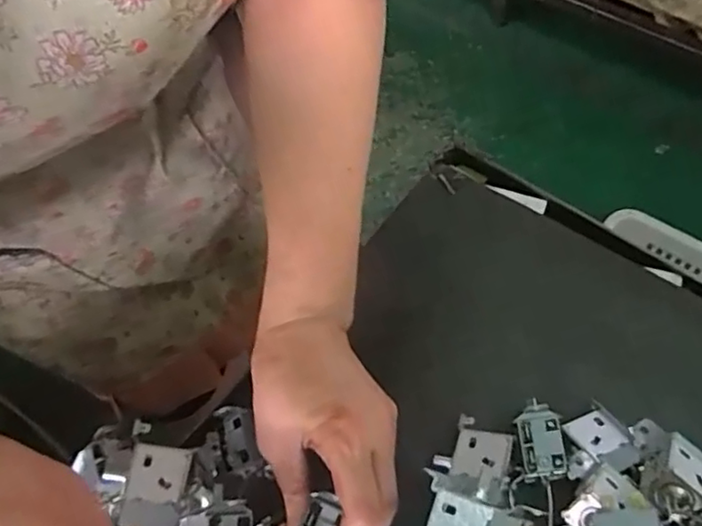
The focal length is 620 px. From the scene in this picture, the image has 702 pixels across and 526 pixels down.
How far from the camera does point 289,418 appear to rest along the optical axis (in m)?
0.319

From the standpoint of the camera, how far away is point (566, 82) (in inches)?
55.79

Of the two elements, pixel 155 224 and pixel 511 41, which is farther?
pixel 511 41

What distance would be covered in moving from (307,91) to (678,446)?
0.275m

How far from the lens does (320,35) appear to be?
332 mm

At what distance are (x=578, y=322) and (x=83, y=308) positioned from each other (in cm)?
38.6

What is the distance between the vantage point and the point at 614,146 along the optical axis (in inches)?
53.53

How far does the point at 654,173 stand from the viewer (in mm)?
1308

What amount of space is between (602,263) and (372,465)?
0.784 feet

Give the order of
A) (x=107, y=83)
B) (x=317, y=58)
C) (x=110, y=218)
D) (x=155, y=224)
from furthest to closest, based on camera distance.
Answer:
(x=155, y=224) → (x=110, y=218) → (x=317, y=58) → (x=107, y=83)

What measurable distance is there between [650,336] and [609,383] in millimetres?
44

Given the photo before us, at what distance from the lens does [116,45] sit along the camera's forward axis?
243 millimetres

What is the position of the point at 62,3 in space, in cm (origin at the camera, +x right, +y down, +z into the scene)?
(-9.6, -8.7, 22.2)

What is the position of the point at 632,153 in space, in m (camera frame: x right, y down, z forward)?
(0.631, -0.244, 1.338)

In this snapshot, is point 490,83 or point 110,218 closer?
point 110,218

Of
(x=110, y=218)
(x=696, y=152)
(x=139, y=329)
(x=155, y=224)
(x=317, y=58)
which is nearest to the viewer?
(x=317, y=58)

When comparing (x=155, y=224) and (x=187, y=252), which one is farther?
(x=187, y=252)

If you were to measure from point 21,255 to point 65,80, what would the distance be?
178 mm

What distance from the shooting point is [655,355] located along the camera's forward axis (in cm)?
41.1

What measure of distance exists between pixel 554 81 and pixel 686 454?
1279 mm

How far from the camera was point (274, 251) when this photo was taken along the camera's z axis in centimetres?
35.4

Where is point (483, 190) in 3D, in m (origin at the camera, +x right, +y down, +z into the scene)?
(0.105, -0.056, 0.479)

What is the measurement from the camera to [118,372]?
56.9cm
